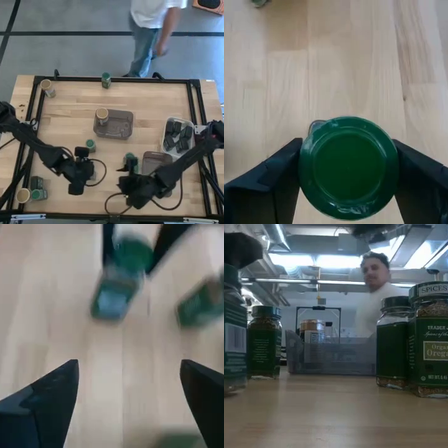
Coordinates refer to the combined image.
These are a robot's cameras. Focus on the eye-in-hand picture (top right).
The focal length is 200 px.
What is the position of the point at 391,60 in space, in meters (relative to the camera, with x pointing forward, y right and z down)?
(0.207, 0.055, -0.052)

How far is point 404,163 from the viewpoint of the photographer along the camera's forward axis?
0.276 feet

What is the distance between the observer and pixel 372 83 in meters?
0.20

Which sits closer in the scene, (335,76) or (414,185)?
(414,185)

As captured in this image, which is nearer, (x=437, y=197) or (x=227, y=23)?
(x=437, y=197)

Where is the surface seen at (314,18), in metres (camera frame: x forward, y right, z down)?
(0.209, -0.023, -0.097)

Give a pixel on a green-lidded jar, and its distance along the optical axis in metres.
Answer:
(348,167), 0.083 metres

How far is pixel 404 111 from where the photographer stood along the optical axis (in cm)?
19.9

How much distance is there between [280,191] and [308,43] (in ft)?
0.55

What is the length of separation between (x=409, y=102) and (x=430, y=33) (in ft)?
0.26

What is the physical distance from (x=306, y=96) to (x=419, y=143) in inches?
4.58

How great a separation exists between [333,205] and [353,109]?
12.3 centimetres

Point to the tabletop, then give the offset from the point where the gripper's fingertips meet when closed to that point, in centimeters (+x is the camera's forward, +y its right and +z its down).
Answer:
(307, 81), offset (8.8, -3.1, -5.0)

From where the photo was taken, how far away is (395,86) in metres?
0.20

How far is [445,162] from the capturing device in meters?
0.19

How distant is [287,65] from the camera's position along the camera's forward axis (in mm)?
199

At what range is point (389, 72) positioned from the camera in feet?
0.67

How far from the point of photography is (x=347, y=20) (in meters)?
0.21

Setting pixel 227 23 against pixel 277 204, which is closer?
pixel 277 204
